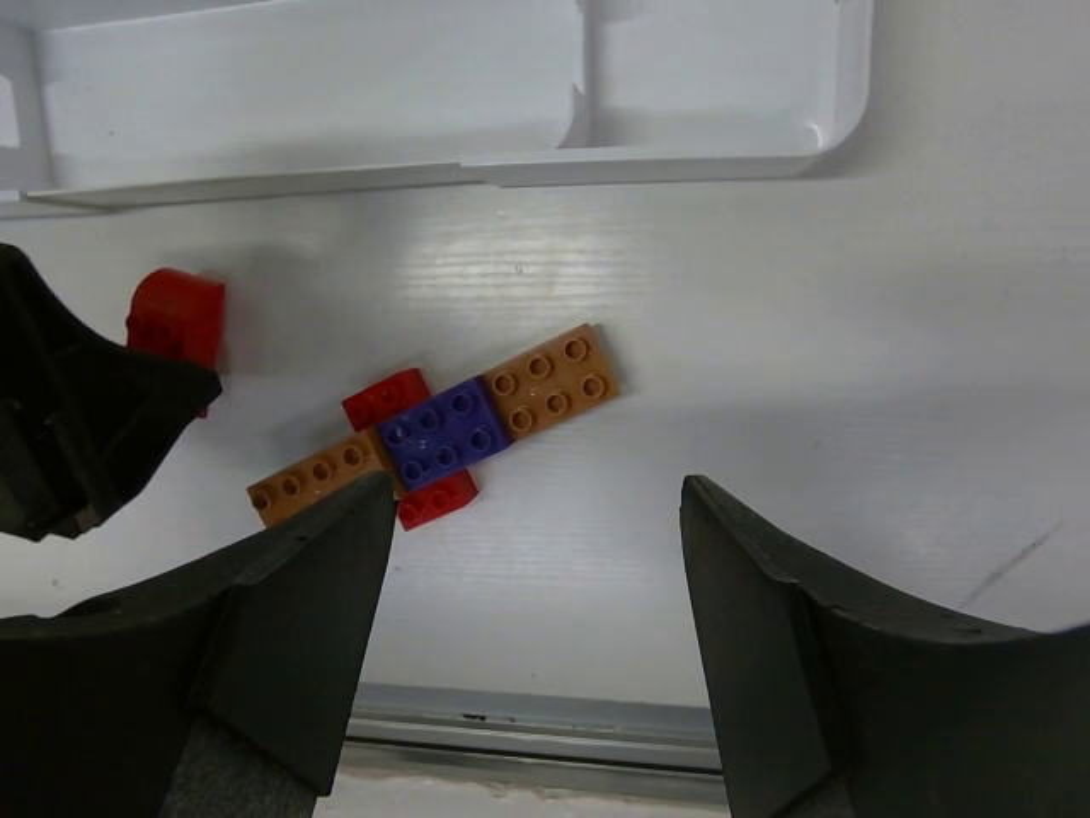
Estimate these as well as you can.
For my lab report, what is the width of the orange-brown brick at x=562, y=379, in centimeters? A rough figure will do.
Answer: 3 cm.
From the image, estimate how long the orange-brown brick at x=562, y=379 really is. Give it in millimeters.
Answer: 49 mm.
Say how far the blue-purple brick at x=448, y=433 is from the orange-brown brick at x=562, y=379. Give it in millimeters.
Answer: 51 mm.
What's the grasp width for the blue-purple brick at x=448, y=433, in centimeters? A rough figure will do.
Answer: 3 cm.
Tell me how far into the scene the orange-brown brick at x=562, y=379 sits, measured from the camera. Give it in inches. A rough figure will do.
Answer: 10 in.
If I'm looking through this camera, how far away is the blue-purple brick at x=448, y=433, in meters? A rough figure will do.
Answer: 0.27 m.
